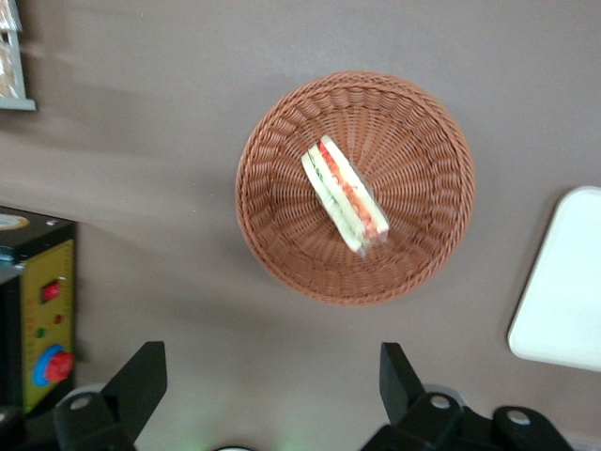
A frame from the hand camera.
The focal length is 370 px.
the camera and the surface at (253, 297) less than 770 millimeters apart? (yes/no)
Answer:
yes
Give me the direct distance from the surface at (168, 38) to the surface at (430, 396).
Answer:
502 millimeters
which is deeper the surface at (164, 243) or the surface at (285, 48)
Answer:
the surface at (164, 243)
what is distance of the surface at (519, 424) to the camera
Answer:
92 millimeters
